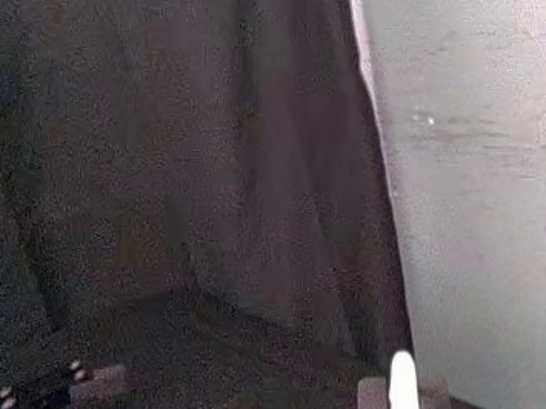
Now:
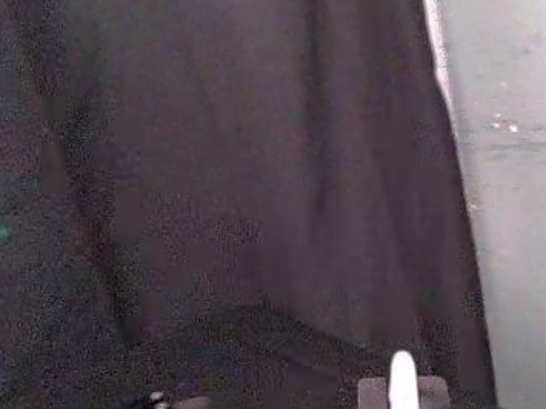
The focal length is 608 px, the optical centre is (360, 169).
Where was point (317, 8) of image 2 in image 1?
[246, 1]
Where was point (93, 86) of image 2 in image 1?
[19, 73]
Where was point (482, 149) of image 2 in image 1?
[402, 140]
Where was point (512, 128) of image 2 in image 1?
[430, 120]
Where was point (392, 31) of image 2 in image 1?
[319, 25]
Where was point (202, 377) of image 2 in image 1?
[127, 355]
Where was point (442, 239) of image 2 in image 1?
[364, 224]
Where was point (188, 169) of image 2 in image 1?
[117, 156]
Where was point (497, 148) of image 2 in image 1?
[416, 139]
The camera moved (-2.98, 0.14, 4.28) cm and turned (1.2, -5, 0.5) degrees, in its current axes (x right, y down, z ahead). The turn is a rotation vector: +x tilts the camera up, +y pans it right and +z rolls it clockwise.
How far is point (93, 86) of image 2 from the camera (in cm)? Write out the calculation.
Match in image 1: (19, 73)
Lens distortion: small
Without the rotation = (19, 73) rotated by (-1.2, 5, -0.5) degrees = (86, 92)
Disparity in x = 86 - 93 = -7 px, too small to triangulate
Depth ≈ 70.9 cm
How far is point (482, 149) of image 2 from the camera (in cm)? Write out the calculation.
Match in image 1: (402, 140)
Lens distortion: small
Without the rotation = (402, 140) rotated by (-1.2, 5, -0.5) degrees = (456, 152)
Disparity in x = 456 - 482 = -26 px
Pixels from centre = 456 - 360 = 96 px
Depth = (focal length * move right - pixels from centre * move ahead) / disparity = (608 * (-2.98) - 96 * 4.28) / (-26) = (-1811.84 - 410.88) / (-26) = -2222.72 / (-26) = 85.5 cm
